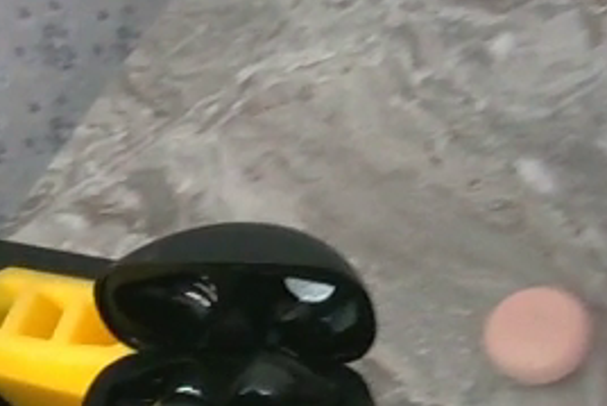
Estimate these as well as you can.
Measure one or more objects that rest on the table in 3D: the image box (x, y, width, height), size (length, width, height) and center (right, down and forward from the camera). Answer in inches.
pink round disc: [482, 286, 111, 100], [1.8, 1.8, 0.8], [4.4, 2.7, 17.3] in

